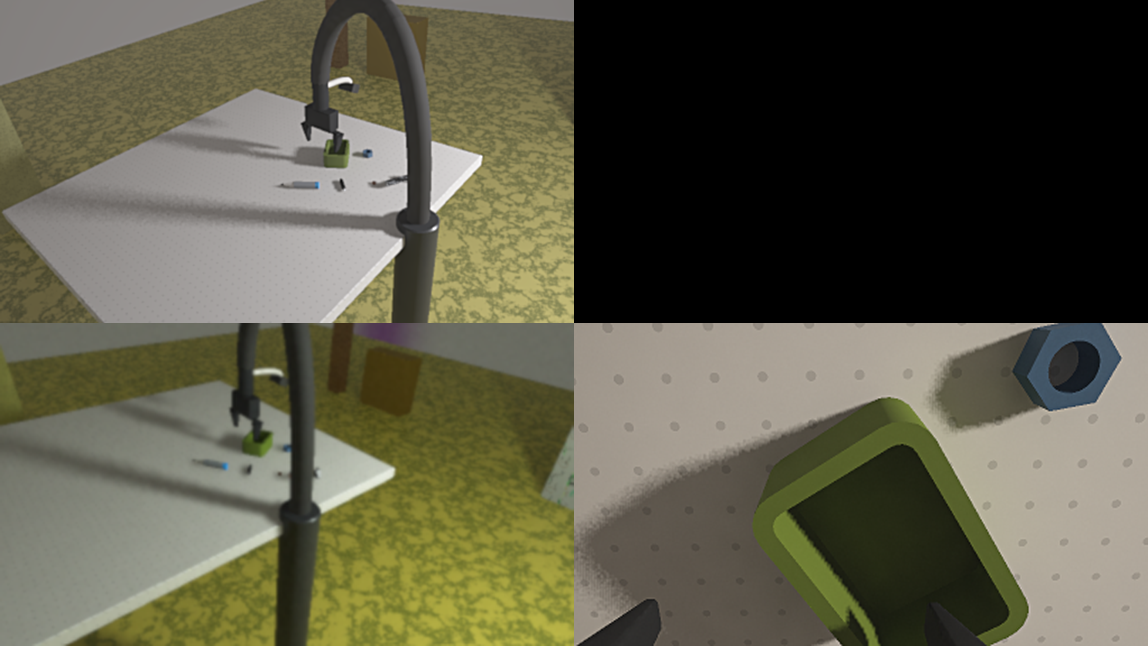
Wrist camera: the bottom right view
The in-plane displacement between the gripper axis and the tray amounts to 3.5 cm right and 1.1 cm up.
To center on the nut near 1087,368, the arm must translate right.
Going by the hand-eye camera, the hand must shift toward the nut near 1087,368 up.
